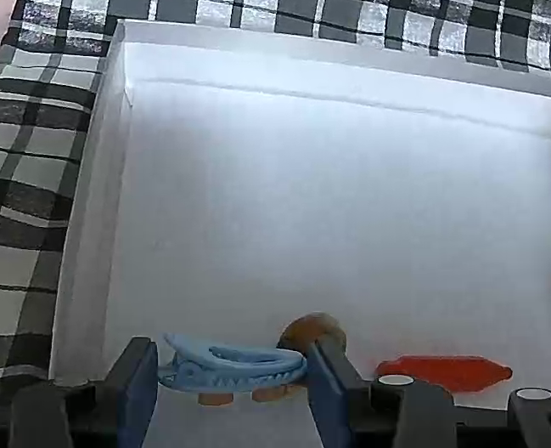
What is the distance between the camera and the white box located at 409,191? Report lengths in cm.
25.1 centimetres
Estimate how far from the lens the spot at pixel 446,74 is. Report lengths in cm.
28.0 centimetres
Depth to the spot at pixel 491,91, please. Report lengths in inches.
11.3 inches
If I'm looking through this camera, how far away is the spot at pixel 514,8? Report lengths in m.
0.345 metres
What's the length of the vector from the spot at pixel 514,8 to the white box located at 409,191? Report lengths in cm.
17.3 centimetres
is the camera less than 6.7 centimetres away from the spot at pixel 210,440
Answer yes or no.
no
